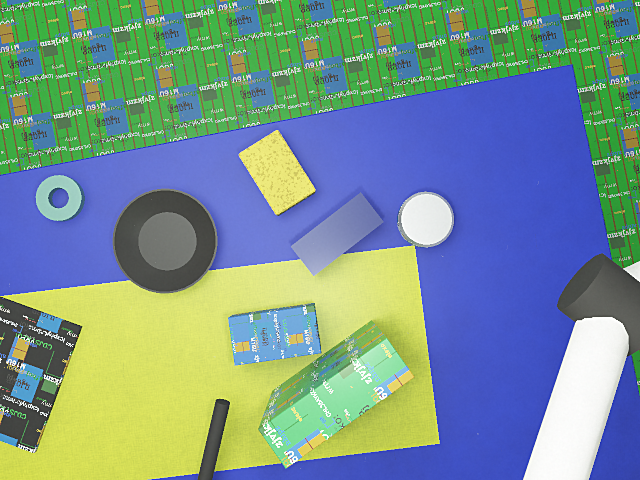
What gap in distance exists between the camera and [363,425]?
50.18 inches

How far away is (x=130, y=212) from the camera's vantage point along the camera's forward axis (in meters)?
1.265

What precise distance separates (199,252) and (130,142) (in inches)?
37.90

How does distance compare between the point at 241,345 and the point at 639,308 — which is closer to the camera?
the point at 639,308

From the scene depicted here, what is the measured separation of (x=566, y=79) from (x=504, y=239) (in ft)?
0.887

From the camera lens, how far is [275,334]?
120.4 centimetres

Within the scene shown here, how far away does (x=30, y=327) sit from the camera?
4.160 feet

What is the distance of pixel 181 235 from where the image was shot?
50.33 inches

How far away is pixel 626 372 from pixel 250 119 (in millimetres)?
1208

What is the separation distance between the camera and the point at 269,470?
50.13 inches

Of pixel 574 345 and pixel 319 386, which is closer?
pixel 574 345

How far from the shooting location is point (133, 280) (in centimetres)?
125.7

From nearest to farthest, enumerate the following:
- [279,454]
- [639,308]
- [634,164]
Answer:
[639,308] → [279,454] → [634,164]

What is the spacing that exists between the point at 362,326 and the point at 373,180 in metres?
0.229

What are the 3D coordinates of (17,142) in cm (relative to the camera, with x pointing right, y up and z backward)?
(-79.1, 25.5, -214.4)

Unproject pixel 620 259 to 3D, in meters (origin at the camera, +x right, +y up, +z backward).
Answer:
(0.783, -0.051, -2.135)

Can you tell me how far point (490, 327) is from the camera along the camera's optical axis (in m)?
1.279
